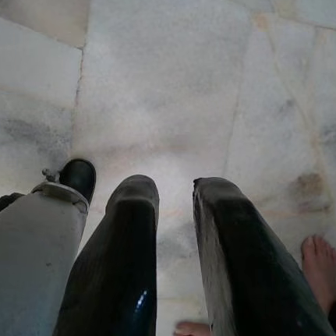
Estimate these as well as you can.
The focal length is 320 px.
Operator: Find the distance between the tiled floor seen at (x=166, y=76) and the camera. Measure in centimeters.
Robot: 62.5 cm
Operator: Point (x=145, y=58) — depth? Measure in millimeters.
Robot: 612 mm
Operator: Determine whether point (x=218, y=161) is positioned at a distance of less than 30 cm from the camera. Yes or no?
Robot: No
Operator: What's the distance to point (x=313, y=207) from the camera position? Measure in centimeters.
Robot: 73.5 cm
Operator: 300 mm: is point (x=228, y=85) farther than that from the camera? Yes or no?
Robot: Yes
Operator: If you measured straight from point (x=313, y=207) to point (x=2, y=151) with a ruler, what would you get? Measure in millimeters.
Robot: 682 mm
